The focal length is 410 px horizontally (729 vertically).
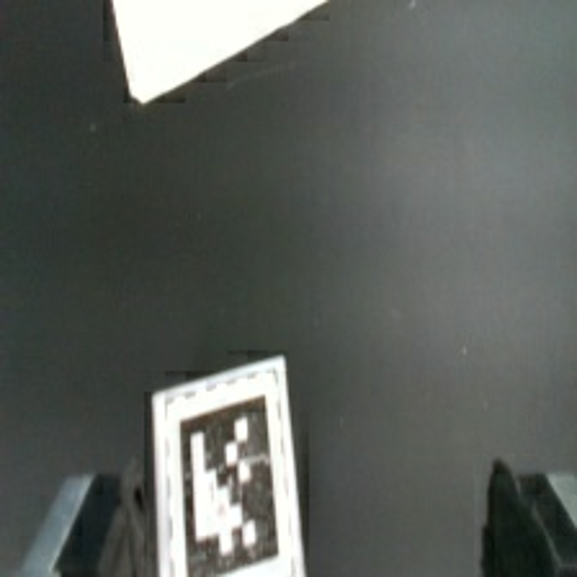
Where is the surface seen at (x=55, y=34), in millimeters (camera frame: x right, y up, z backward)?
(-84, 49, -144)

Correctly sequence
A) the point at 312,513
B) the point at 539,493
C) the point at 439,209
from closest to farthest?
1. the point at 539,493
2. the point at 312,513
3. the point at 439,209

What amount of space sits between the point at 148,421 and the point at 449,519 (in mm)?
91

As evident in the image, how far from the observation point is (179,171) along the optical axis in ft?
0.448

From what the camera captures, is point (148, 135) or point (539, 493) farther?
point (148, 135)

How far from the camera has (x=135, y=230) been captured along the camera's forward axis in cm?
13.2

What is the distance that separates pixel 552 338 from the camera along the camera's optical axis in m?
0.133

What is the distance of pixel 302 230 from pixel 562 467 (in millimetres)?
90

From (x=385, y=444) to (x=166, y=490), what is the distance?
6.5 centimetres

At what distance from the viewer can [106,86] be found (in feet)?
0.463

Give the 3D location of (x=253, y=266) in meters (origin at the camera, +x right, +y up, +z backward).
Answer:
(-0.013, 0.003, -0.132)

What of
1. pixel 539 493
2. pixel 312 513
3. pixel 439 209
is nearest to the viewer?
pixel 539 493

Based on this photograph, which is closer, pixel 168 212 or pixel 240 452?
pixel 240 452

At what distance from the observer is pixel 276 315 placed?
0.424 ft

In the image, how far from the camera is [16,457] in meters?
0.117

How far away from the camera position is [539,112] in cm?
14.8

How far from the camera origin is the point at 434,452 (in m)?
0.124

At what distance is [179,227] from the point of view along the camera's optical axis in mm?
133

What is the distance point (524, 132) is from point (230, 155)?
0.105m

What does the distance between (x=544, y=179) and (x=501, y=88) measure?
0.078ft

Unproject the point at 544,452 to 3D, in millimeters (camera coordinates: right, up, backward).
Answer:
(78, -29, -126)

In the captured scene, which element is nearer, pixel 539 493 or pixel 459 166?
pixel 539 493

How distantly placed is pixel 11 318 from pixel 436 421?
0.131 metres
